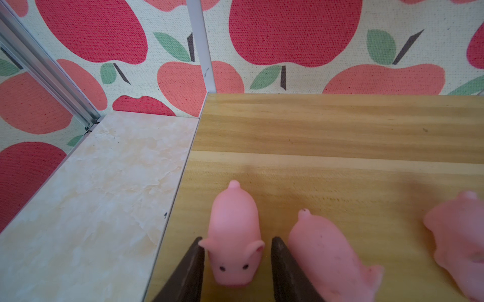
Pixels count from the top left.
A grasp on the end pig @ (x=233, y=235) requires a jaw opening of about 3.1 centimetres.
